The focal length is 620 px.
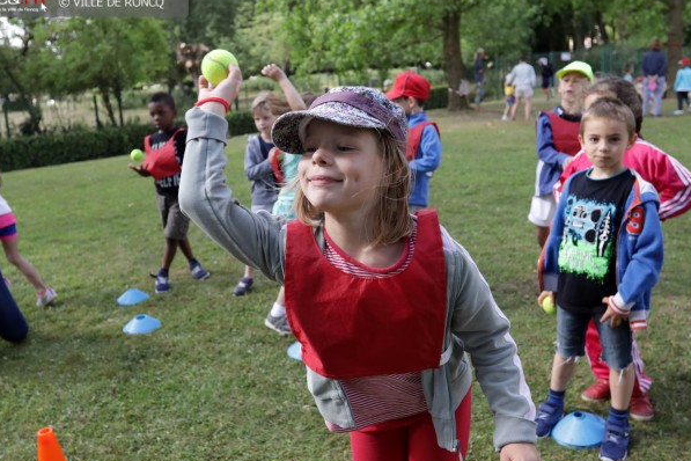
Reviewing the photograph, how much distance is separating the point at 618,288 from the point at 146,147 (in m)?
4.84

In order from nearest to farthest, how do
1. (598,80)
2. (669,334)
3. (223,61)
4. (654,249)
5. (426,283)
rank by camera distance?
(426,283) < (223,61) < (654,249) < (598,80) < (669,334)

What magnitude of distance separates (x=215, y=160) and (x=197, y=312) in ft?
14.2

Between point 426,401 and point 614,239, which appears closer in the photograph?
point 426,401

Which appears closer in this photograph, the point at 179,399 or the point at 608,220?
the point at 608,220

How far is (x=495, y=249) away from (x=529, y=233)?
83 cm

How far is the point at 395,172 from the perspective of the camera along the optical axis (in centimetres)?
184

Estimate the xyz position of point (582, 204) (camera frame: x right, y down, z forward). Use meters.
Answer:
(1.24, -0.14, 3.29)

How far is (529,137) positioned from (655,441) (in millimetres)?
13933

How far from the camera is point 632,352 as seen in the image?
3458mm

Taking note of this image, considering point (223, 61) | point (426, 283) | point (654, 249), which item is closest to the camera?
point (426, 283)

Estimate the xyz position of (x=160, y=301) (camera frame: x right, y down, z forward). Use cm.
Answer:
(-185, 71, 619)

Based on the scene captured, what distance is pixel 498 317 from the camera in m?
1.95

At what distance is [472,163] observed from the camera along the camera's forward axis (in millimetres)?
13003

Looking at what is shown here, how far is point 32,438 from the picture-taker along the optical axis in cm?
385

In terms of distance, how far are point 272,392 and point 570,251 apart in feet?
7.05

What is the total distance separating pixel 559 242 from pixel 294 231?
2.06 meters

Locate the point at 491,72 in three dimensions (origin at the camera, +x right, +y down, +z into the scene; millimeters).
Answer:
(8304, -9002, 35781)

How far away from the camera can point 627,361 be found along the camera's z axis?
3338 mm

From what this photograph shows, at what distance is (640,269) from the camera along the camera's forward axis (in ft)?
9.92

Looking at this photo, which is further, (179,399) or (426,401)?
(179,399)

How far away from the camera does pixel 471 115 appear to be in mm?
23087

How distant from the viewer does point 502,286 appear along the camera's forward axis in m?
5.98
